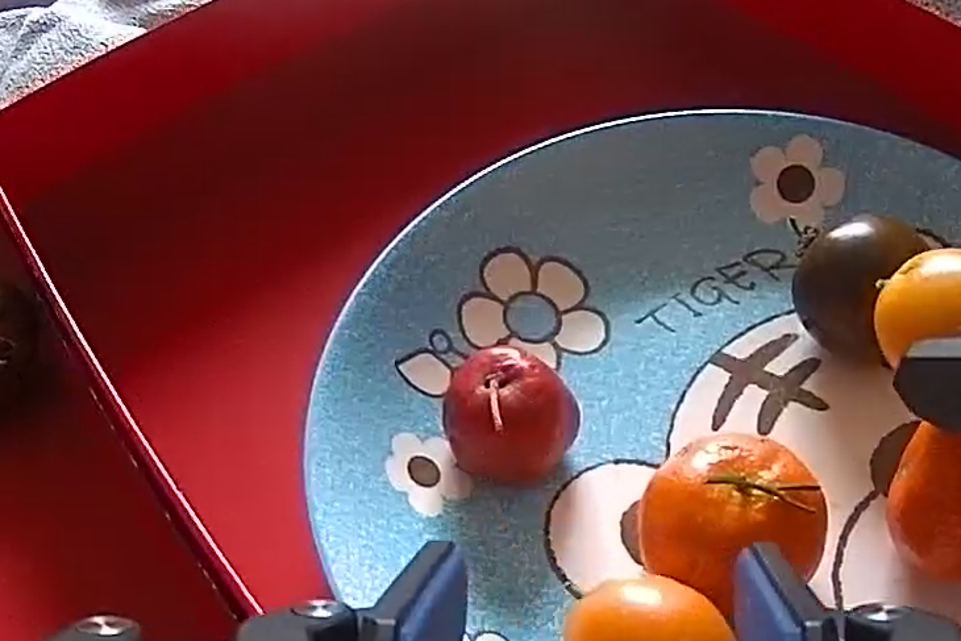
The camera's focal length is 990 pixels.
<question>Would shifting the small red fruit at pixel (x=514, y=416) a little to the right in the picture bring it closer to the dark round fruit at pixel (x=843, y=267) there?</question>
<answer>Yes.</answer>
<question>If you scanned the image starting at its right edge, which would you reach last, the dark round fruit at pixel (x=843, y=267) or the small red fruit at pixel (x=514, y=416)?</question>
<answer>The small red fruit.</answer>
